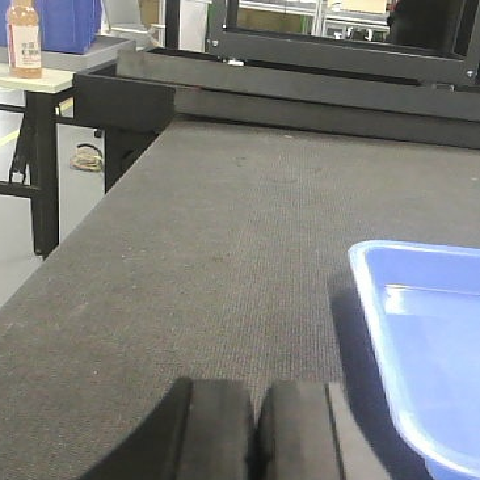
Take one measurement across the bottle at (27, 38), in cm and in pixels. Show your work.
Actual span: about 6.2 cm
Edges: (7, 40), (39, 38)
Span in pixels = sqrt((39 - 7)^2 + (40 - 38)^2) = 32 px
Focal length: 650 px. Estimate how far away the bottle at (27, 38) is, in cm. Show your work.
Distance = focal length * actual span / span in pixels = 650 * 6.2 / 32 = 125.9 cm
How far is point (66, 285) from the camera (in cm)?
46.4
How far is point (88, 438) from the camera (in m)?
0.315
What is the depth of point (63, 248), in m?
0.524
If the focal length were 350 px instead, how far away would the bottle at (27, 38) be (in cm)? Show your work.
Distance = focal length * actual span / span in pixels = 350 * 6.2 / 32 = 67.8 cm
